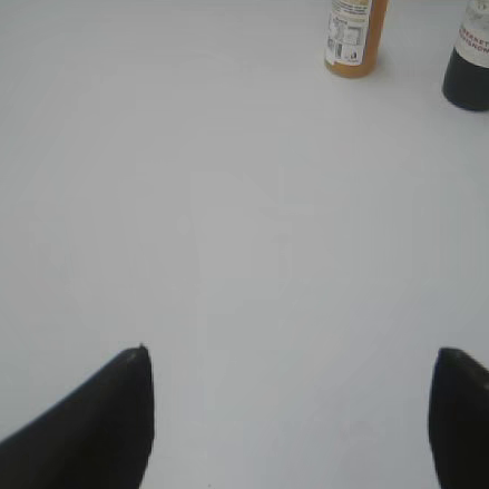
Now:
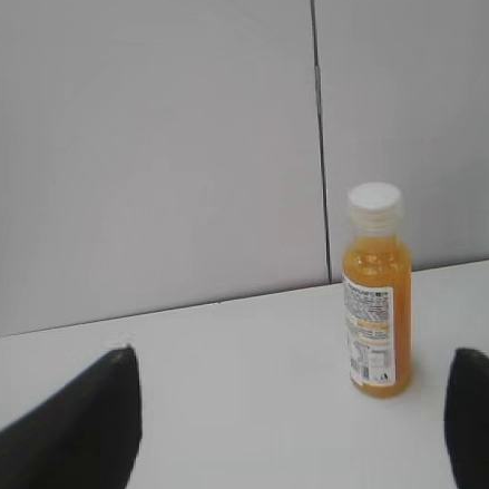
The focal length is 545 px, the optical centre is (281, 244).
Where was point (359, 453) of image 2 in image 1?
[318, 110]
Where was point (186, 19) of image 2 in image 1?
out of view
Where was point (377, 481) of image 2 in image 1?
[329, 127]
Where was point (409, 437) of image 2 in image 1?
[361, 106]
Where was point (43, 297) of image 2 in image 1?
out of view
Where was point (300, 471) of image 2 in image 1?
[269, 112]
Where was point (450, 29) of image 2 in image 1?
out of view
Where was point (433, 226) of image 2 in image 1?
out of view
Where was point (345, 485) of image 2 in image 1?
[304, 125]
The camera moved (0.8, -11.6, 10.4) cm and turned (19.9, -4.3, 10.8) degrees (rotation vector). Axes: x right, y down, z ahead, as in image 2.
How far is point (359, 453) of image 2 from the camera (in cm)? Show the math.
Match in image 1: (318, 110)
Lens distortion: small
Corrected for the turn = (318, 110) rotated by (-19.9, 4.3, -10.8) degrees = (350, 293)
Shift in y = 293 - 453 = -160 px
Pixels from centre = 293 - 244 = 49 px
Depth = (focal length * move down - pixels from centre * move ahead) / shift = (545 * (-11.6) - 49 * 10.4) / (-160) = (-6322 - 509.6) / (-160) = -6831.6 / (-160) = 42.7 cm
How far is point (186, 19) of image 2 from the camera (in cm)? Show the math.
Match in image 1: out of view, so can't triangulate
Estimated depth ~ 45.0 cm
